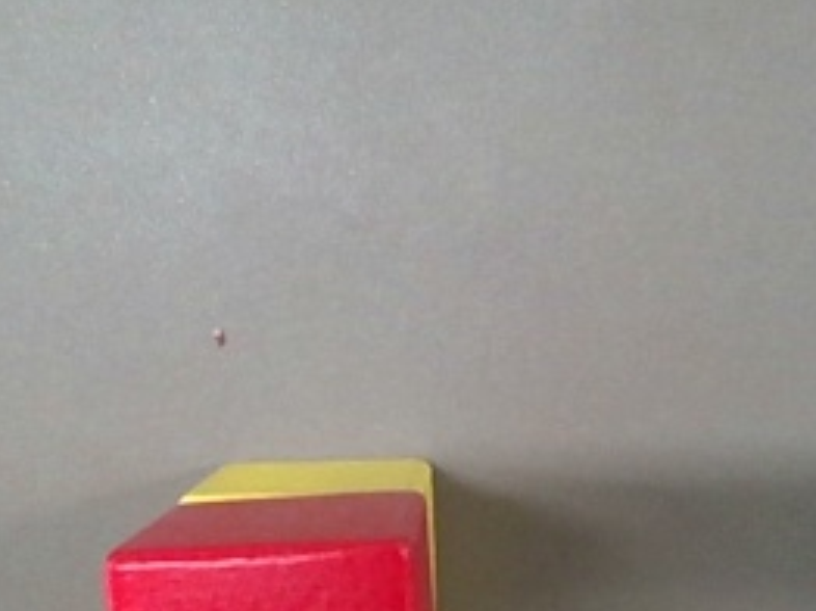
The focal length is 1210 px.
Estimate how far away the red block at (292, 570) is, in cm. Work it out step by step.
Physical size ≈ 4.9 cm
Opposite edges: (107, 570), (428, 570)
Size in pixels = 428 − 107 = 321 px
Depth = focal length × physical size / size in pixels = 1210 × 4.9 / 321 = 18.5 cm
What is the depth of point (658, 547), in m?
0.279
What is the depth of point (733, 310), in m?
0.271
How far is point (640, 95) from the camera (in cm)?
26.7
